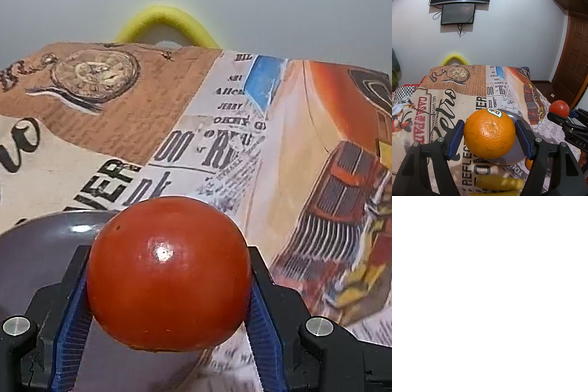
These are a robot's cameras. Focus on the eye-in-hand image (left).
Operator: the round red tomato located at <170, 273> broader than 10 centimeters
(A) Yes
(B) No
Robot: B
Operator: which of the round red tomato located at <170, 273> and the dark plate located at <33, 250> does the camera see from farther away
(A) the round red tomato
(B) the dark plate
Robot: B
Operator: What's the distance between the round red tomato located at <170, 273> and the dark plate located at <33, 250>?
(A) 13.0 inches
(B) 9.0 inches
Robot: B
